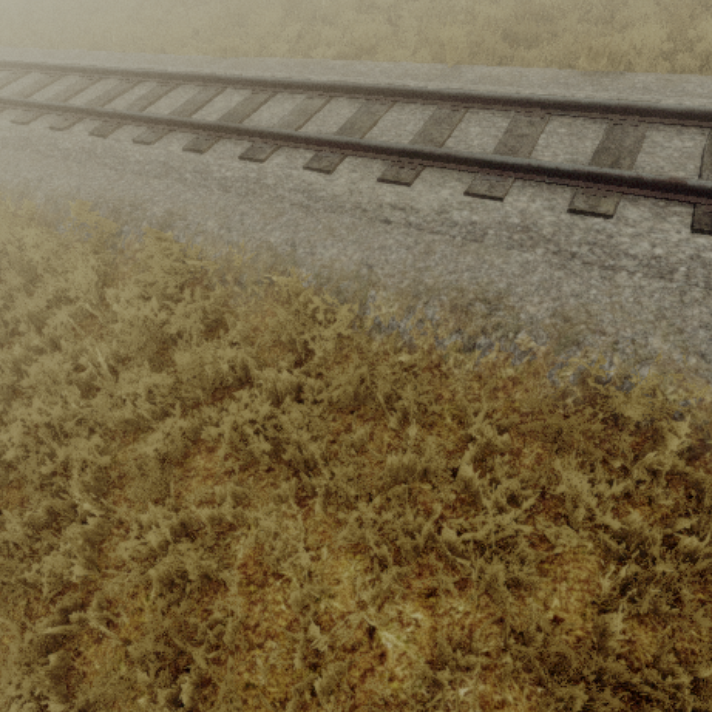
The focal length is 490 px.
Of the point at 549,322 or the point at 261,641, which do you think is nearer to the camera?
the point at 261,641

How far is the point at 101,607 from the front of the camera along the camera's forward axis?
3724 millimetres

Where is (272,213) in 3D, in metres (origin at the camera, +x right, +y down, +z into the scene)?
(-1.08, -1.80, 6.22)

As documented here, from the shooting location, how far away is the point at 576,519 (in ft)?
12.7

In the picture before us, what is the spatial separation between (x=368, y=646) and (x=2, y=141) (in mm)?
10280

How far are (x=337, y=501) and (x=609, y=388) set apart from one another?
2410mm

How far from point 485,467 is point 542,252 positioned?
2323 millimetres

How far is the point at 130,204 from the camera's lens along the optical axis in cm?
676

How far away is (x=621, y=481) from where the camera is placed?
4010 millimetres

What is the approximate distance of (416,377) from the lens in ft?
16.2

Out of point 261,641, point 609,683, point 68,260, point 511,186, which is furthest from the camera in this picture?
point 68,260

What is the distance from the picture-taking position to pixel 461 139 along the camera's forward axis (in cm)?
661

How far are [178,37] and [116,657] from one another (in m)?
13.1

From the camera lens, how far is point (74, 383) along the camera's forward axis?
16.9ft

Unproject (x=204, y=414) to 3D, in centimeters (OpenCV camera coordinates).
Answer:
(-151, 58, 474)

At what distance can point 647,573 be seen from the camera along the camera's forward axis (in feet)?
10.9

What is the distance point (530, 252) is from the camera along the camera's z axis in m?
5.28

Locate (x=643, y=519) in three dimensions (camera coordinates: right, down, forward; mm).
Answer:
(2165, 1256, 4009)

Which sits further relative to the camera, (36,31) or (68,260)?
(36,31)

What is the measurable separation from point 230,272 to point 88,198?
117 inches

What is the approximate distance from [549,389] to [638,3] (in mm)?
9026

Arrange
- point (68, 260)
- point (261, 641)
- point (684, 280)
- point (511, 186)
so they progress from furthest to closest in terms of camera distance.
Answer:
1. point (68, 260)
2. point (511, 186)
3. point (684, 280)
4. point (261, 641)

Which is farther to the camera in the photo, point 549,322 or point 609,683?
point 549,322
